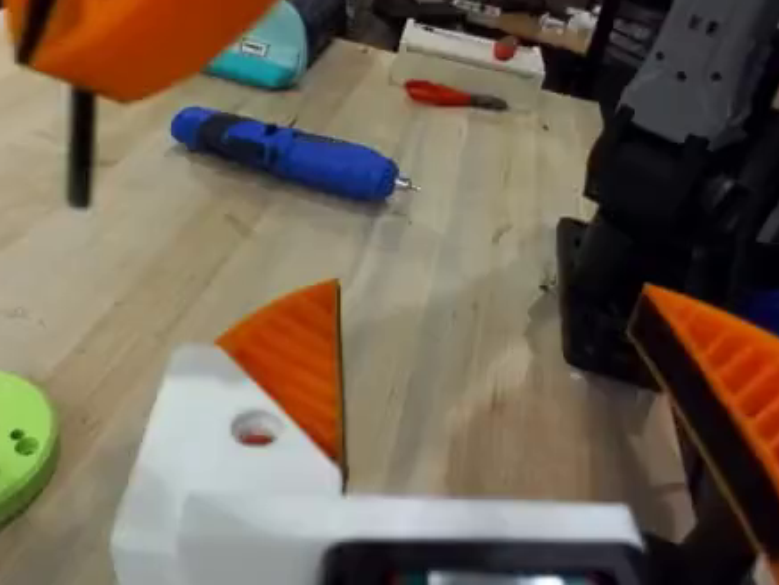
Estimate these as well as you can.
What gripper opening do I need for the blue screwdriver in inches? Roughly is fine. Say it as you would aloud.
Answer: two inches
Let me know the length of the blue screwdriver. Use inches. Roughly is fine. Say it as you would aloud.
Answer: nine inches
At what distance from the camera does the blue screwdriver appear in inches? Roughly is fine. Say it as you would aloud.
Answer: twenty-two inches
